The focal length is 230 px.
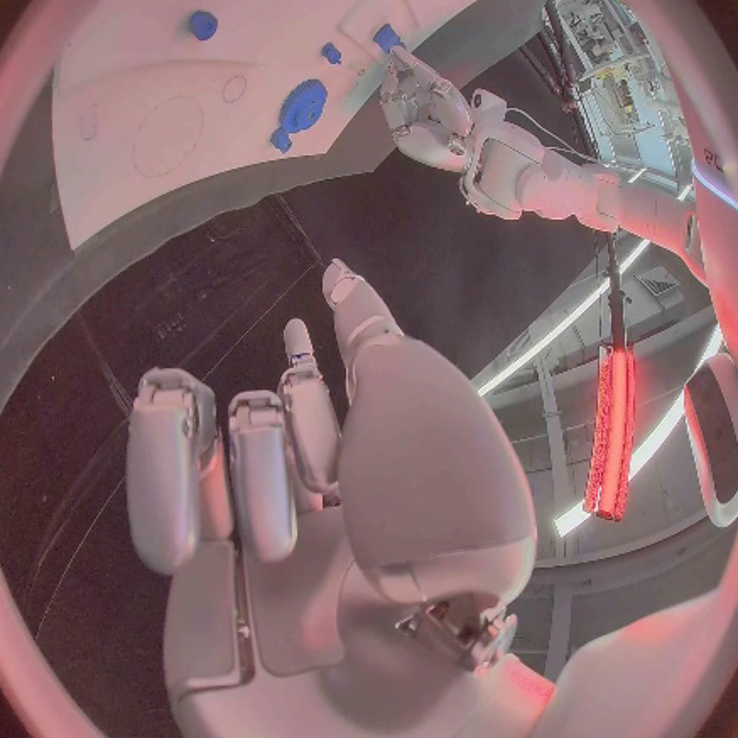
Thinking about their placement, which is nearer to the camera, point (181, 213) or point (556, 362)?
point (181, 213)

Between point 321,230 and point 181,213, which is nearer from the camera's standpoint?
point 181,213

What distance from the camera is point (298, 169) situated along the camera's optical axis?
0.329 metres

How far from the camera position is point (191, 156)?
0.439 feet

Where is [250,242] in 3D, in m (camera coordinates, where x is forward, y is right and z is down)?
(0.771, -0.463, -0.401)

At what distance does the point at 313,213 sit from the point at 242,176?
2.507 feet

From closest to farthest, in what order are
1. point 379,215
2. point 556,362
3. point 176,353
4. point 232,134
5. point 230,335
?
point 232,134, point 176,353, point 230,335, point 379,215, point 556,362

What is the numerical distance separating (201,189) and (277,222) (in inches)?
31.94

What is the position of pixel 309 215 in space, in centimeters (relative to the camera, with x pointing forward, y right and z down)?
(90.7, -26.0, -55.0)

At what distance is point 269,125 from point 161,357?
637mm

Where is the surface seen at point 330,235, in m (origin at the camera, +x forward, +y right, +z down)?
(0.943, -0.171, -0.479)

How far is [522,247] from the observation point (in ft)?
2.467

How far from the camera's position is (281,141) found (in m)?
0.206

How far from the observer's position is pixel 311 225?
932 mm

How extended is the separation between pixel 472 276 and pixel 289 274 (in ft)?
2.528

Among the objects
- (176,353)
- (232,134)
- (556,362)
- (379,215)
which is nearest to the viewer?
(232,134)

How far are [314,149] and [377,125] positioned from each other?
0.593ft

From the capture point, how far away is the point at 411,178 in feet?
2.389

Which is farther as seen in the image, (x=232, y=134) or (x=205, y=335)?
(x=205, y=335)

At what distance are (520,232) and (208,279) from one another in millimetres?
1165

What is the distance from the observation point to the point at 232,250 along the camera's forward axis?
2.323ft

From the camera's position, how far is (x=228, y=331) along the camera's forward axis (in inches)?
26.79

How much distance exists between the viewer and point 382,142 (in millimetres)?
494
